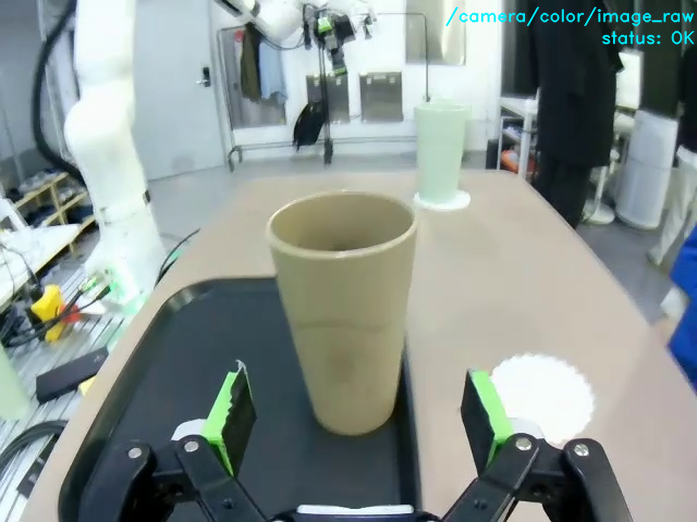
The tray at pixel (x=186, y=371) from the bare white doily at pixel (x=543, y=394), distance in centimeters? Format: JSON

{"answer_cm": 31.5}

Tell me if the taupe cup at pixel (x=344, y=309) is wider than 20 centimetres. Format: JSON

{"answer": false}

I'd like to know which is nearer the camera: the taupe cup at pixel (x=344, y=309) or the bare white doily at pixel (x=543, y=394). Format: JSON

{"answer": "taupe cup"}

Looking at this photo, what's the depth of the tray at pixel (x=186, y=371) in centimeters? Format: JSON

{"answer_cm": 33.3}

